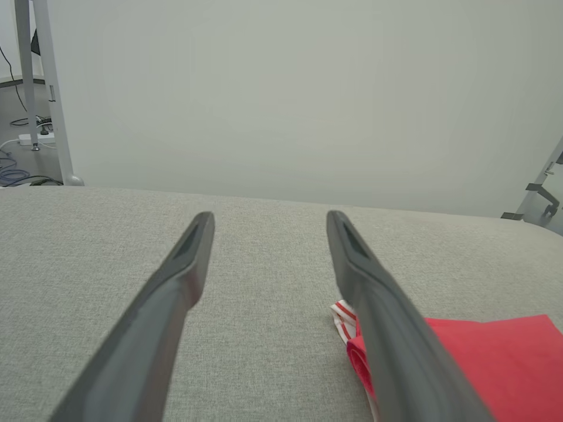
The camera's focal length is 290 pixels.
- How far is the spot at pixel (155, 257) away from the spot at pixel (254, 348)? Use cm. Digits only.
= 14.7
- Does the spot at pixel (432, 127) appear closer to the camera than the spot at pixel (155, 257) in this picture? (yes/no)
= No
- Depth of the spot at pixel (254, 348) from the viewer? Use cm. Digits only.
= 23.8
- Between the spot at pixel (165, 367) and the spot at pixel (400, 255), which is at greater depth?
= spot at pixel (400, 255)
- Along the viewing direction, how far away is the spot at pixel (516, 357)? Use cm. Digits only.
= 23.9
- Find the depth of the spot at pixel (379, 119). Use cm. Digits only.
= 65.5
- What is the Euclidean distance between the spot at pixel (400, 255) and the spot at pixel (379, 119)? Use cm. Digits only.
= 38.1
